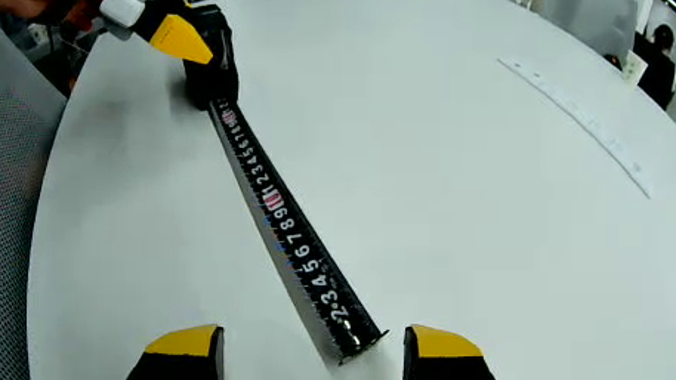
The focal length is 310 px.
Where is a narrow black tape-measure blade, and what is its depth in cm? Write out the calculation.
Pixel: (292, 240)
Endpoints: (265, 241), (305, 215)
Apparent size = √((305 − 265)² + (241 − 215)²) = 48 px
Physical size ≈ 2.8 cm
Depth = focal length × physical size ÷ apparent size = 310 × 2.8 ÷ 48 = 18.1 cm
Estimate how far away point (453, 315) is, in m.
0.152
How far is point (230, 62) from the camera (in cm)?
26.0
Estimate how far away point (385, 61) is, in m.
0.347
